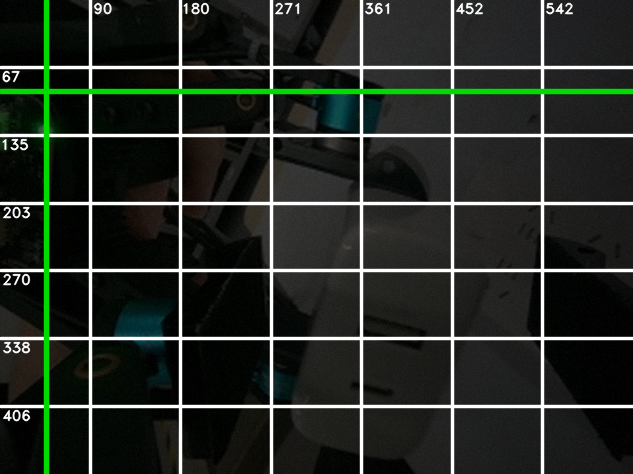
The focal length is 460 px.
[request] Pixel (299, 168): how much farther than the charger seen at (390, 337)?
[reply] 0.487 meters.
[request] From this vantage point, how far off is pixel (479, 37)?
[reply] 0.377 meters.
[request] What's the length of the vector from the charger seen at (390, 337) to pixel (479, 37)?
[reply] 0.381 meters.
